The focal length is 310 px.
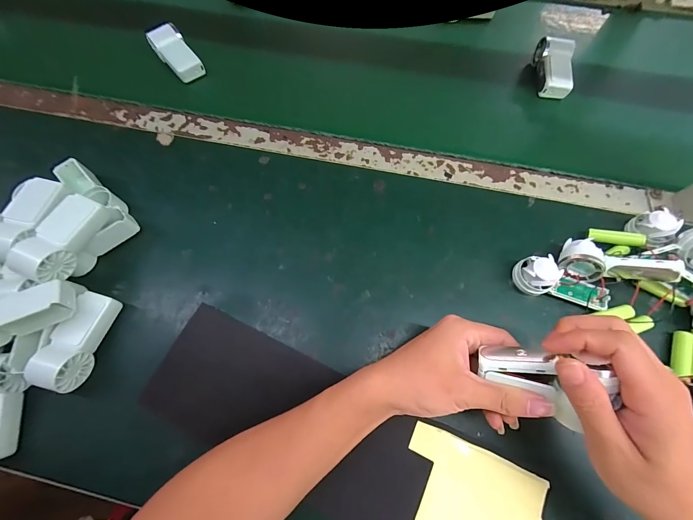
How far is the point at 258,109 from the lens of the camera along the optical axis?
0.56m

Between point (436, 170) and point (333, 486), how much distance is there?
0.36 m

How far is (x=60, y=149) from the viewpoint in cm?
43.4

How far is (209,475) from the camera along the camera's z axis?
226mm

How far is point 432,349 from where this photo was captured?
250mm

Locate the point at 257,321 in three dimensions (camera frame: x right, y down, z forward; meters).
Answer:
(-0.095, 0.066, 0.326)

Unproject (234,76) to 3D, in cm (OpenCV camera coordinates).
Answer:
(-19.5, -31.9, 53.0)

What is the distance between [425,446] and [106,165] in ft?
1.71

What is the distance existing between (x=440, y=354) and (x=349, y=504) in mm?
155

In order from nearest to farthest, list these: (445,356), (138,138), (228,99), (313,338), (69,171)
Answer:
(445,356)
(313,338)
(69,171)
(138,138)
(228,99)

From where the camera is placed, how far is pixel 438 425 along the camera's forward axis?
288 millimetres

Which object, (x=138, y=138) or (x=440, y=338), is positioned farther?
(x=138, y=138)

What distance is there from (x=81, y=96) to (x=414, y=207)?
50.5 centimetres

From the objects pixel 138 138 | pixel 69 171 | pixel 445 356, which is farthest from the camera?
pixel 138 138

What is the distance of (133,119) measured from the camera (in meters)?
0.43

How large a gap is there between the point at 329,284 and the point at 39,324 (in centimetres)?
27.4

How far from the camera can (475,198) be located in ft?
1.25

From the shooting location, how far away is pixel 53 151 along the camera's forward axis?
1.445 feet

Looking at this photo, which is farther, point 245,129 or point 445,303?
point 245,129

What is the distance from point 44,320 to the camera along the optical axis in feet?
0.93

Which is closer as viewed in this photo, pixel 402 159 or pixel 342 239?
pixel 342 239

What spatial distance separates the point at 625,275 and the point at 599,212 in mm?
103

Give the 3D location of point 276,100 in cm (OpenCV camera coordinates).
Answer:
(-12.5, -28.6, 54.7)
